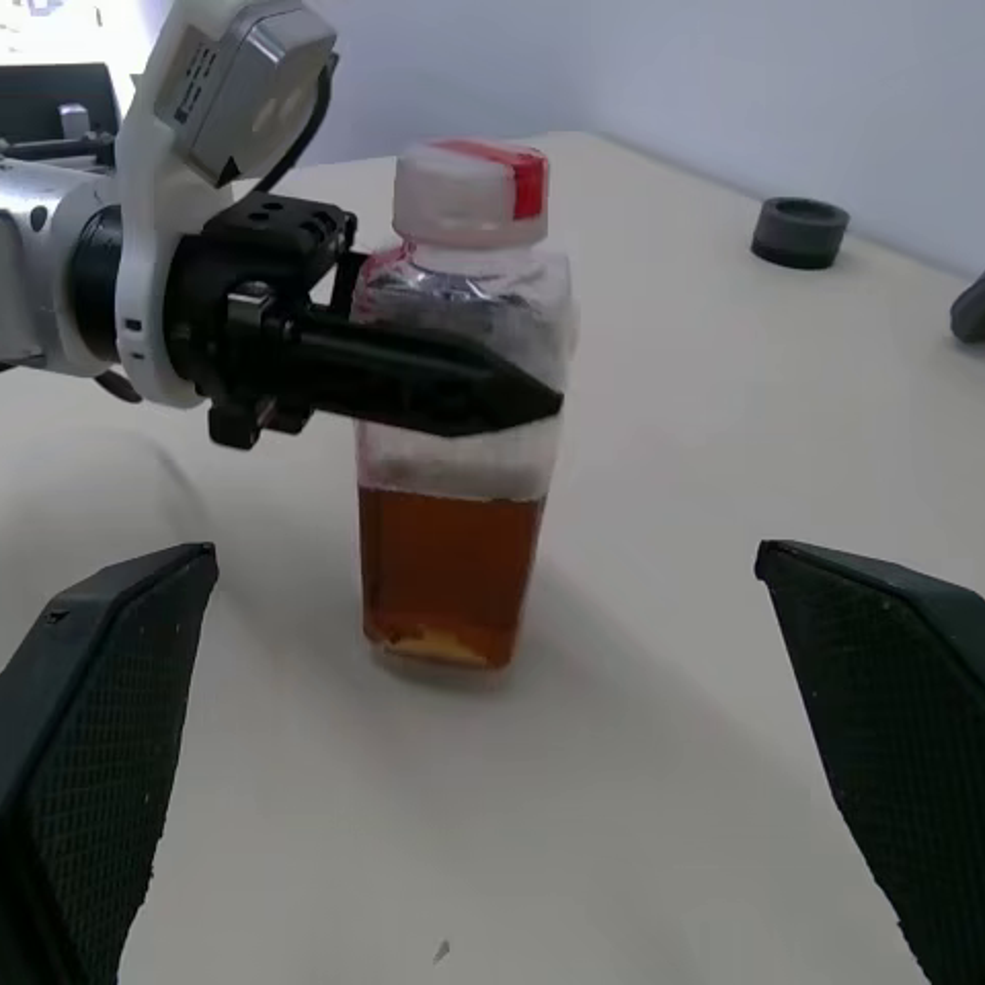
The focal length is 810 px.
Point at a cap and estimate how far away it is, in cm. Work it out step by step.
Location: (464, 193)
Opposite edges: (395, 193), (546, 193)
Size in pixels = 546 - 395 = 151 px
Actual size ~ 3.9 cm
Distance from the camera = focal length * actual size / size in pixels = 810 * 3.9 / 151 = 20.9 cm
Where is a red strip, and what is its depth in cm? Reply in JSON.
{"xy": [528, 165], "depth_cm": 20.2}
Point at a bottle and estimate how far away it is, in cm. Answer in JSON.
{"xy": [450, 511], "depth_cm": 24.3}
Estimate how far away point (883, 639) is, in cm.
7.8
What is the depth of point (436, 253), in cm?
20.9
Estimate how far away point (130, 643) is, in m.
0.076
